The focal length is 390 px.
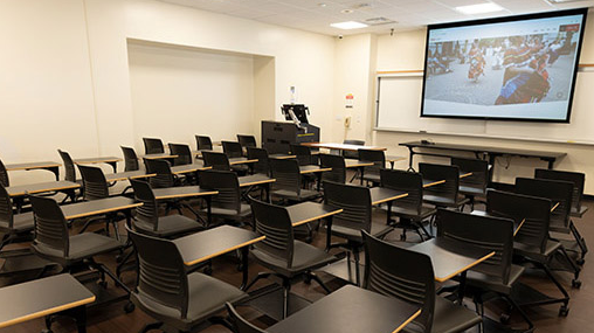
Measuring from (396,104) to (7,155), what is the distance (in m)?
7.64

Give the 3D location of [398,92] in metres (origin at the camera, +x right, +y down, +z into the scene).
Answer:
(2.49, -1.78, 9.39)

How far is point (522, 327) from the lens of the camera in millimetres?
2727

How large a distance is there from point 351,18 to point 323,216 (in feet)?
20.0

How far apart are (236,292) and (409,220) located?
2413 millimetres

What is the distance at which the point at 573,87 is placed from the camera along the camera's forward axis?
675 centimetres

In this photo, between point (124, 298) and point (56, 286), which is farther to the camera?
point (124, 298)

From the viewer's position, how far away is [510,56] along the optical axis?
292 inches

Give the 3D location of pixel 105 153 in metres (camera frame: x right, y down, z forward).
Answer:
(-3.17, -0.19, 6.73)

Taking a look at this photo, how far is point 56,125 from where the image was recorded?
6.25m

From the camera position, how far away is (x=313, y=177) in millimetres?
6357

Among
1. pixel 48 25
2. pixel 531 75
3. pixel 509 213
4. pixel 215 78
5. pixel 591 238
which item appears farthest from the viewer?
pixel 215 78

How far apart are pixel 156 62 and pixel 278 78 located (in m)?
2.64

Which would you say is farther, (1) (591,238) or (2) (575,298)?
(1) (591,238)

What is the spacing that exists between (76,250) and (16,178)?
12.9ft

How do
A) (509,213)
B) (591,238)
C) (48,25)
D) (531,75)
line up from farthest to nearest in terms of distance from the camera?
(531,75)
(48,25)
(591,238)
(509,213)

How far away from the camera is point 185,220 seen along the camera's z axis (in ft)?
12.2

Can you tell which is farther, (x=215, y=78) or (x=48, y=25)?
(x=215, y=78)

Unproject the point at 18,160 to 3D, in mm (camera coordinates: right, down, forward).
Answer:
(-4028, -64, 5939)

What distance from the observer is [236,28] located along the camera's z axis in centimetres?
836

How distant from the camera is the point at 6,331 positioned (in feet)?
9.24

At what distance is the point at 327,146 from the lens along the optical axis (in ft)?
24.5

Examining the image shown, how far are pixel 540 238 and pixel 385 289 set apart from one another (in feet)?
5.40
